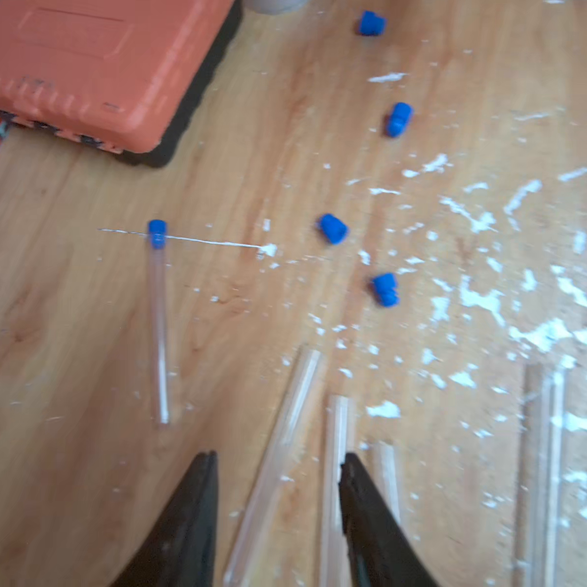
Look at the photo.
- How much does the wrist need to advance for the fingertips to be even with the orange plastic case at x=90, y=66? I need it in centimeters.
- 28.3 cm
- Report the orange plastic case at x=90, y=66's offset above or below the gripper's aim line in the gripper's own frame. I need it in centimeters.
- up 11.8 cm
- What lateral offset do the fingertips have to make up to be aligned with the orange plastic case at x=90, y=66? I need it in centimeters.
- left 17.1 cm
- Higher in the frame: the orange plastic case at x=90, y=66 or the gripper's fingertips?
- the orange plastic case at x=90, y=66
